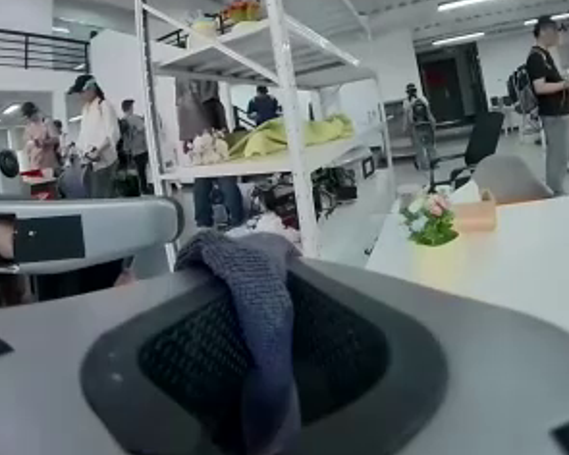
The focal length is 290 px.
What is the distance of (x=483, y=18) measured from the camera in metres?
3.950

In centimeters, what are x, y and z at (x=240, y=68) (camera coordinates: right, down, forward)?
(-21.9, -76.0, 125.2)

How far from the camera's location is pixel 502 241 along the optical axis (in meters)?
0.664

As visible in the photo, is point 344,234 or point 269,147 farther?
point 344,234

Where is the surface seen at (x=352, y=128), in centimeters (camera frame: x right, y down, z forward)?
(31.1, -43.1, 124.1)

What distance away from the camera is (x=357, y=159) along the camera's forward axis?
2035 mm

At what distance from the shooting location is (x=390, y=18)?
397.1 centimetres

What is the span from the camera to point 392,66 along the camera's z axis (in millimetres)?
4927

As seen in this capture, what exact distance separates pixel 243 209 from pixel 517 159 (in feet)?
6.133

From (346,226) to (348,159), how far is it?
0.911 metres

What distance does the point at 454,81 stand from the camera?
515.7 cm

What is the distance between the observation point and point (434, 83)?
17.434ft

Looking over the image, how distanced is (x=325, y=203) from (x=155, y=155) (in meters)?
0.724

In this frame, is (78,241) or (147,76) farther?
(147,76)

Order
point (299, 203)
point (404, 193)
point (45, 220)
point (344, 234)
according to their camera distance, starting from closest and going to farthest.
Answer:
1. point (45, 220)
2. point (299, 203)
3. point (344, 234)
4. point (404, 193)

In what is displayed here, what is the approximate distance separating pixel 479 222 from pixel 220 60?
3.573ft

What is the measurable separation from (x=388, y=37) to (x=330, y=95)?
12.218 ft

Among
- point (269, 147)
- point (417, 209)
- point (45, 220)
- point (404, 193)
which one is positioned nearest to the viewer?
point (45, 220)

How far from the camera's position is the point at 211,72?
1.208 metres

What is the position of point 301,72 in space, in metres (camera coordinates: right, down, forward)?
(0.113, -0.912, 1.561)

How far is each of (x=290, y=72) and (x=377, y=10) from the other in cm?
481.0

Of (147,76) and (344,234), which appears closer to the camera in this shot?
(147,76)

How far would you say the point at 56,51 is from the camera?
4555 mm
